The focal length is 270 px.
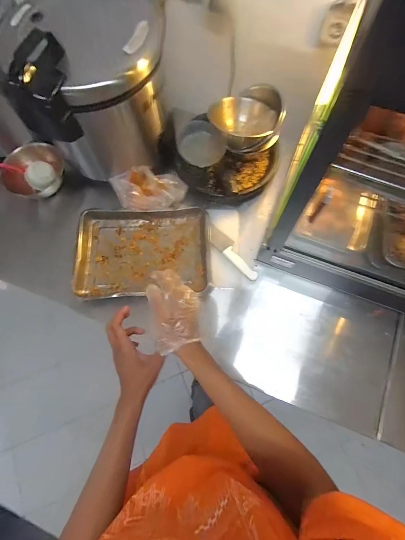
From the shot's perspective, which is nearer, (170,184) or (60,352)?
(170,184)

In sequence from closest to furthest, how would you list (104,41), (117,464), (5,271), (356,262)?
(117,464) → (356,262) → (104,41) → (5,271)

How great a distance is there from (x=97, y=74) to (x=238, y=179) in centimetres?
52.4

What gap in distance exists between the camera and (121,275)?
791 millimetres

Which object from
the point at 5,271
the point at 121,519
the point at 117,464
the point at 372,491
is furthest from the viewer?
the point at 372,491

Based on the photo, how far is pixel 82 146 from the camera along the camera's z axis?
2.640 ft

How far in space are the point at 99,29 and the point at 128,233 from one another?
0.570 m

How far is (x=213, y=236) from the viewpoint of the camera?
804 millimetres

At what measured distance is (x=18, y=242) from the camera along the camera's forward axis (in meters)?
1.167

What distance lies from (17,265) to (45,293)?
0.553 feet

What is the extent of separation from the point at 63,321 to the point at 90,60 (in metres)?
1.093

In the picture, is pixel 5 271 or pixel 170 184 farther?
pixel 5 271

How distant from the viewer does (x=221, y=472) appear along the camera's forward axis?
0.379 m

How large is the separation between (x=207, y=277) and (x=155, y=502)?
479 mm

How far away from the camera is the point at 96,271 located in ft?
2.641

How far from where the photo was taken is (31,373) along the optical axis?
1.481 metres

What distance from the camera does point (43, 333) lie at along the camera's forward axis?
134.1 centimetres

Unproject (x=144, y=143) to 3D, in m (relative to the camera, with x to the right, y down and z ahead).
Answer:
(-0.168, -0.369, 0.795)

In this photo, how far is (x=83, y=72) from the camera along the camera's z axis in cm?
78.1

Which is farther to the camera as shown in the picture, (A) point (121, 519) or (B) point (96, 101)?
(B) point (96, 101)

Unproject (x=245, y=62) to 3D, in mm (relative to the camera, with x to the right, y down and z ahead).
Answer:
(136, -660, 868)

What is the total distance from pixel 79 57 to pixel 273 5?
1.833 ft

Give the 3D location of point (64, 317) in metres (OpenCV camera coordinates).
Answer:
(-0.684, 0.235, 1.350)
